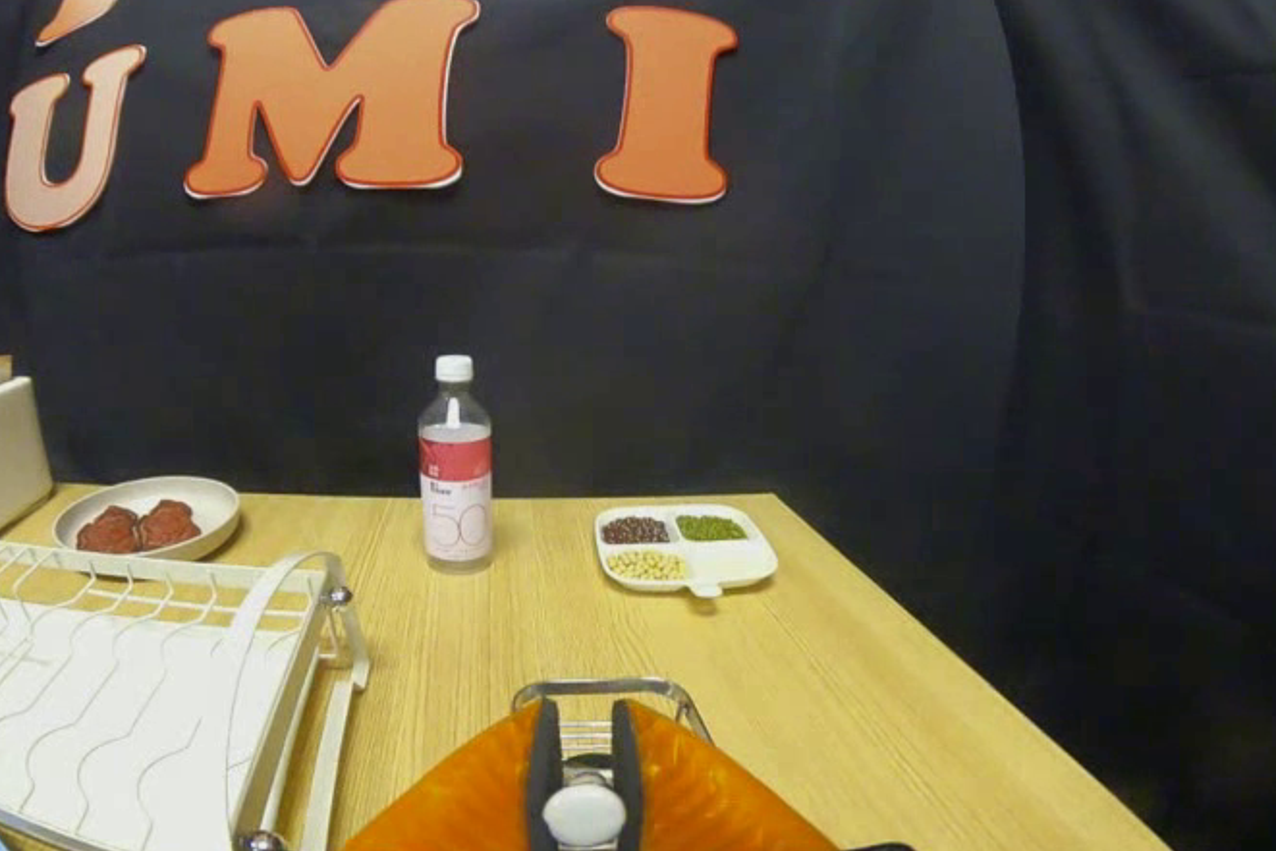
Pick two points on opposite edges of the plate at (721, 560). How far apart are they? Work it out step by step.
Actual size: about 14.9 cm
Opposite edges: (597, 550), (773, 550)
Size in the image = 773 - 597 = 176 px
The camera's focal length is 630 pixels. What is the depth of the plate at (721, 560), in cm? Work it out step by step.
Distance = focal length * actual size / size in the image = 630 * 14.9 / 176 = 53.3 cm
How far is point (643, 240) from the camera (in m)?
0.684
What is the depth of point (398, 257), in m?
0.666
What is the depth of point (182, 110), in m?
0.563
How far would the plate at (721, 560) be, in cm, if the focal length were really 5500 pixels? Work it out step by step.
Distance = focal length * actual size / size in the image = 5500 * 14.9 / 176 = 465.6 cm
